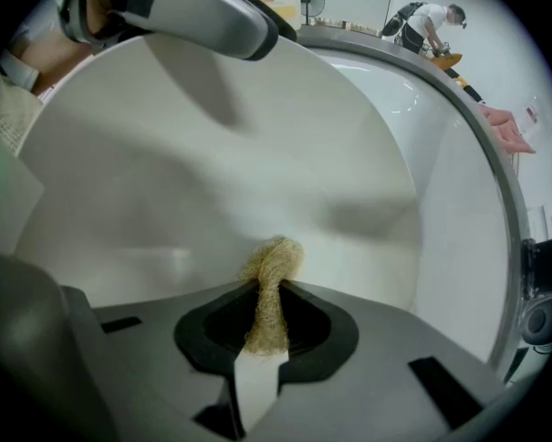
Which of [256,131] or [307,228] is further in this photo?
[307,228]

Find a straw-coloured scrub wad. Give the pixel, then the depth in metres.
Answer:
(274, 259), 0.114 metres

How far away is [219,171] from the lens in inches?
4.30

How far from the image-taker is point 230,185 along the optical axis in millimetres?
115

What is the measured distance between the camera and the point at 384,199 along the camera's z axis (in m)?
0.144

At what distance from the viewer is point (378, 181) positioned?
142mm

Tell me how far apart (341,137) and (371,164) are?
50 mm

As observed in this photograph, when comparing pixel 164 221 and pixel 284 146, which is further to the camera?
pixel 284 146

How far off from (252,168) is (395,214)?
0.575ft

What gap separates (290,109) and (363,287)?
21.6cm

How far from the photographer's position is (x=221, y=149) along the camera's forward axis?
0.107 metres

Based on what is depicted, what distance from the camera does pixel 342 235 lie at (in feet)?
0.556

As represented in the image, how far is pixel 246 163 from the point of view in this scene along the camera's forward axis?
11.9 centimetres

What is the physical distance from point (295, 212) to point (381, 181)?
0.375ft

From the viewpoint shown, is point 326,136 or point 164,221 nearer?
point 164,221

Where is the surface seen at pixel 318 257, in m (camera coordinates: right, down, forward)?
(0.051, 0.043, 0.159)

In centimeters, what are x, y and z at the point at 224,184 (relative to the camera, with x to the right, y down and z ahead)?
(-4.5, -3.2, 11.3)

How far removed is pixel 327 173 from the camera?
0.156 m
